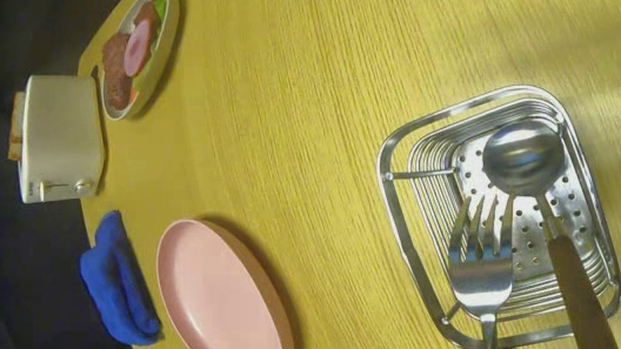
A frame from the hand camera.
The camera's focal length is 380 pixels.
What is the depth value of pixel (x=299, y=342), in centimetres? 31.1
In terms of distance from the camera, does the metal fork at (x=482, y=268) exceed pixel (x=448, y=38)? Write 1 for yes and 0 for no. 0
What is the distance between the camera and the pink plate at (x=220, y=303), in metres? 0.379
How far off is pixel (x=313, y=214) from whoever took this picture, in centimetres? 29.6
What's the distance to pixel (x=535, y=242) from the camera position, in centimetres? 18.6
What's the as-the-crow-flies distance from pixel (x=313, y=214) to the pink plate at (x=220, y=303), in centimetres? 17.9
